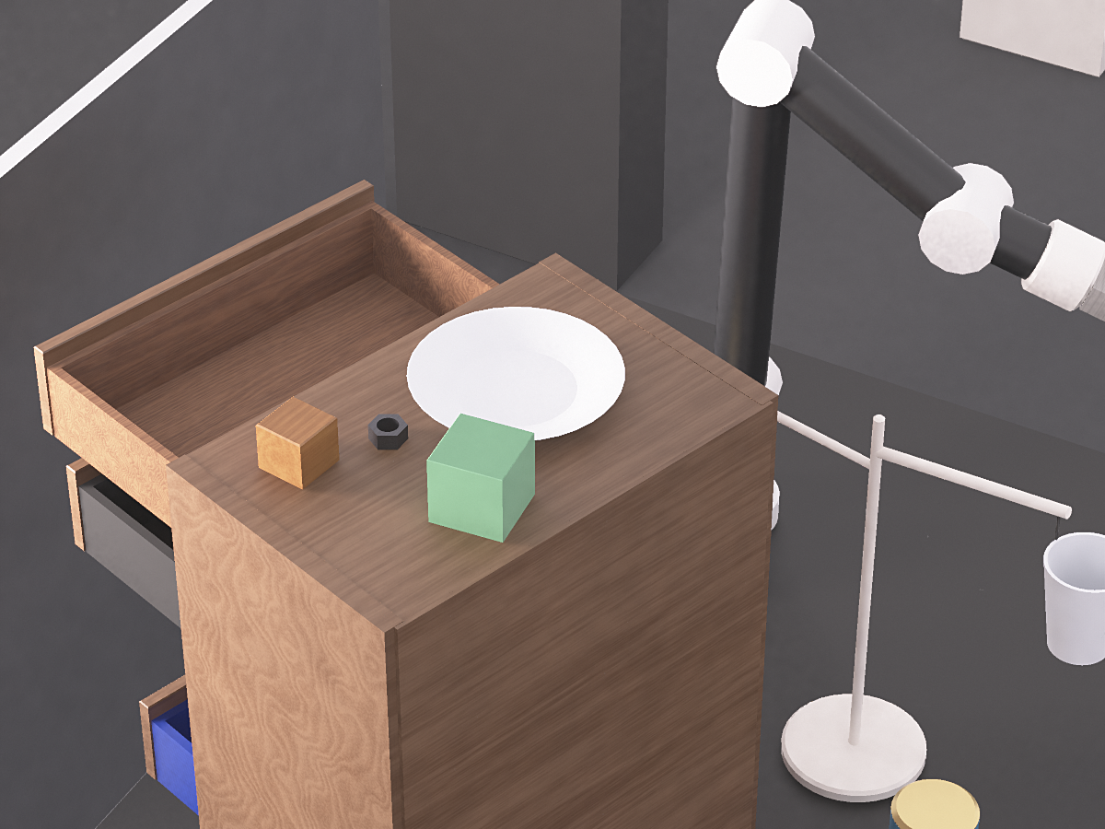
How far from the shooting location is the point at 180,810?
295.7 cm

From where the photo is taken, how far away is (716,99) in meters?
5.189

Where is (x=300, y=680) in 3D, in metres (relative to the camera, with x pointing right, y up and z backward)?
(-0.185, -0.195, -2.464)

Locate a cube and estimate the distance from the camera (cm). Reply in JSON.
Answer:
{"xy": [297, 442], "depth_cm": 243.2}

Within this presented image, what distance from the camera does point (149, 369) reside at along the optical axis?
2.699 m

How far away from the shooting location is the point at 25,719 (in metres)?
3.309

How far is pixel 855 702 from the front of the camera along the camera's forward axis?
9.732 feet

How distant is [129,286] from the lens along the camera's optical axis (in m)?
3.230

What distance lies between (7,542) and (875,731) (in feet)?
2.747

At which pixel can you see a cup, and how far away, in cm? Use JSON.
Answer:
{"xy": [1075, 598], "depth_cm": 267.7}

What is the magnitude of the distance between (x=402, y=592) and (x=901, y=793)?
2.071 ft

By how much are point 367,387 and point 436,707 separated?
10.77 inches

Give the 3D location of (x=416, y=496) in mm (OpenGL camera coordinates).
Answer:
(-99, -60, -2450)

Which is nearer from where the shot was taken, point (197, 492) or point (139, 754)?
point (197, 492)

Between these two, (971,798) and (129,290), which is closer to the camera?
(971,798)

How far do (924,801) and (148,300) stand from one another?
0.770m

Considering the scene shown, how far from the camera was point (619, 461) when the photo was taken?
2481 mm

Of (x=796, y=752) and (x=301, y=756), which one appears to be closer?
(x=301, y=756)

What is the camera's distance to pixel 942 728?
9.963 ft
